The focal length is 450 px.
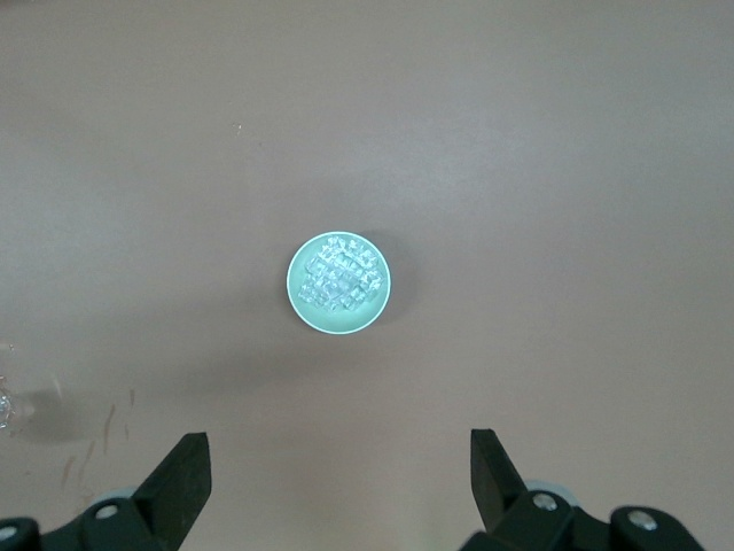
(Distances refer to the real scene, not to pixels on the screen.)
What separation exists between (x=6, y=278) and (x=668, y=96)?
0.952 metres

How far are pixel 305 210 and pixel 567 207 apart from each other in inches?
14.27

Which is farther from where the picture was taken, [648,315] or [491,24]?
[648,315]

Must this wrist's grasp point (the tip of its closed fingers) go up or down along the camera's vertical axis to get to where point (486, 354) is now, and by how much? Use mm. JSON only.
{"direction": "down", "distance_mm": 51}

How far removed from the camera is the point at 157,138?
0.600 metres

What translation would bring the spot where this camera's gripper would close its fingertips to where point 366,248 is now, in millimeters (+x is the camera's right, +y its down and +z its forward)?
(7, -98, 423)

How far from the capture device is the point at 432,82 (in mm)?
591

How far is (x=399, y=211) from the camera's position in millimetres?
614

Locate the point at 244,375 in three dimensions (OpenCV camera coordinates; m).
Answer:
(-0.181, 0.143, 0.643)

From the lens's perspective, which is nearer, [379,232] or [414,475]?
[379,232]

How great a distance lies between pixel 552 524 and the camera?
96mm

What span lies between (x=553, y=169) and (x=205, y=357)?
1.826 ft

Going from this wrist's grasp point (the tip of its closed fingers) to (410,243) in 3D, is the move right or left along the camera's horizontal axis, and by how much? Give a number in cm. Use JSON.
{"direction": "right", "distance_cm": 6.7}

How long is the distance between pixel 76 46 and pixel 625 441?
95.3cm

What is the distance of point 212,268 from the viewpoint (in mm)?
623

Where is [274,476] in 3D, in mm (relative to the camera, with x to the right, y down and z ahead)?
(-142, 299, 662)

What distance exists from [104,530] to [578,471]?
0.719m

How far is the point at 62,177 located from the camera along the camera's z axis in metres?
0.606

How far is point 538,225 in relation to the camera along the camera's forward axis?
0.617m

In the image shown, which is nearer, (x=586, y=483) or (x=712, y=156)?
(x=712, y=156)

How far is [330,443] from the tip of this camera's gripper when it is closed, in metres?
0.528

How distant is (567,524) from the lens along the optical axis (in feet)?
0.319

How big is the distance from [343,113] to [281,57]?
108 mm

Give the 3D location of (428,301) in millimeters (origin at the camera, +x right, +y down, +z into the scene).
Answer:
(83, 34, 630)

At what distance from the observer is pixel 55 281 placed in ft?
2.051
